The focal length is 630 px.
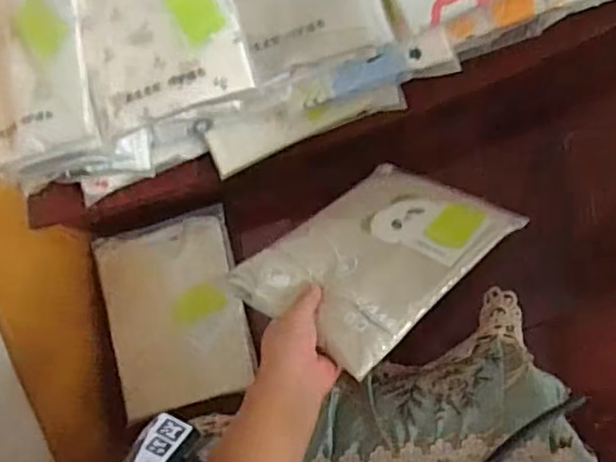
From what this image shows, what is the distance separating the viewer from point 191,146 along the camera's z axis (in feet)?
2.645

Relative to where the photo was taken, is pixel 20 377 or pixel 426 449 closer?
pixel 426 449

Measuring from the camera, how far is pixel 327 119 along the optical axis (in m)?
0.756

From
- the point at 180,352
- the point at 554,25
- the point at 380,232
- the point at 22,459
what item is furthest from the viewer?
the point at 180,352

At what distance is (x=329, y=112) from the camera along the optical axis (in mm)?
750

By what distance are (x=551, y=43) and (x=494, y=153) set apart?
0.709 feet

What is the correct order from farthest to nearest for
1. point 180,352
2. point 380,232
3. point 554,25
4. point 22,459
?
point 180,352, point 22,459, point 554,25, point 380,232

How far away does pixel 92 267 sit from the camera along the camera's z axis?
3.212 feet

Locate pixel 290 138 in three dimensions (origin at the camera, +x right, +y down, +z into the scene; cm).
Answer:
(-1.9, -11.0, 77.0)

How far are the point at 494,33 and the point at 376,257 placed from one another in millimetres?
306

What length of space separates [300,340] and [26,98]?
0.429 metres

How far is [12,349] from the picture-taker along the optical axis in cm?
82.5

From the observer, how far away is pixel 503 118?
0.915m

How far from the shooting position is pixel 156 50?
70.5 cm

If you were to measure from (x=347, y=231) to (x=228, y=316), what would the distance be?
336mm

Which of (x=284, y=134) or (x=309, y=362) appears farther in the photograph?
(x=284, y=134)

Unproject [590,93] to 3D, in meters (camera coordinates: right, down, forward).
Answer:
(0.473, -0.230, 1.024)

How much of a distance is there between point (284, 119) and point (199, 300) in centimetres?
32.0

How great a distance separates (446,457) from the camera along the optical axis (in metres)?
0.534

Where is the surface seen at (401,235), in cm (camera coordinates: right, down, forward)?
(9.8, 0.5, 64.7)

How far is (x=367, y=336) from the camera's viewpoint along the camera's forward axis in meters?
0.561

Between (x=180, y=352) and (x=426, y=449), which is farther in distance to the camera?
(x=180, y=352)

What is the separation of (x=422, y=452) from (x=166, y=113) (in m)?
0.438
